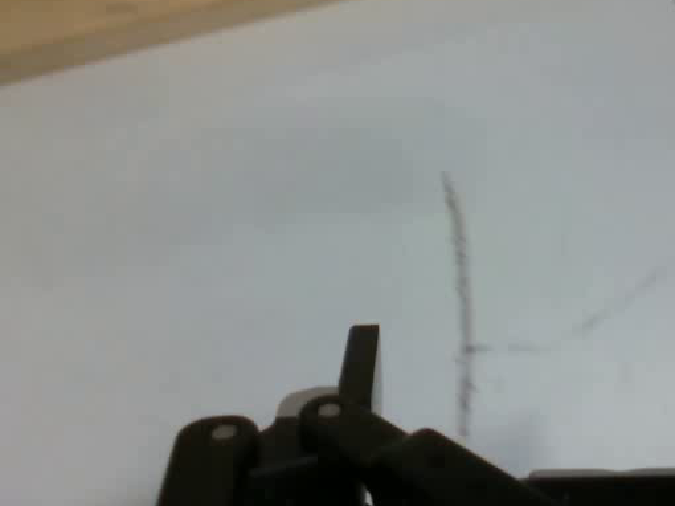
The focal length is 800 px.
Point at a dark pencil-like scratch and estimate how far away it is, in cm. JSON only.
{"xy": [466, 351], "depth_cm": 28.4}
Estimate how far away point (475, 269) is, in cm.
29.4
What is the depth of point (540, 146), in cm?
31.4
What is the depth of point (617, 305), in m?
0.295
